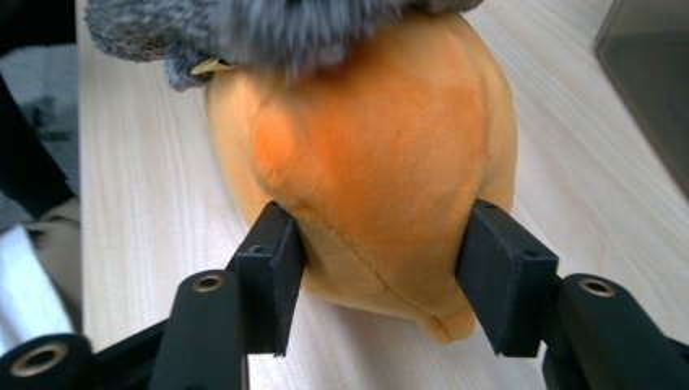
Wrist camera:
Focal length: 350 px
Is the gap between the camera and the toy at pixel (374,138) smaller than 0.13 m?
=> yes
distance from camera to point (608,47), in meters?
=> approximately 0.245 m
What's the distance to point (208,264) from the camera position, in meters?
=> approximately 0.182 m
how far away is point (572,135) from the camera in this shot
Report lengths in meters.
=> approximately 0.220 m
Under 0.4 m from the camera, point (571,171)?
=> yes
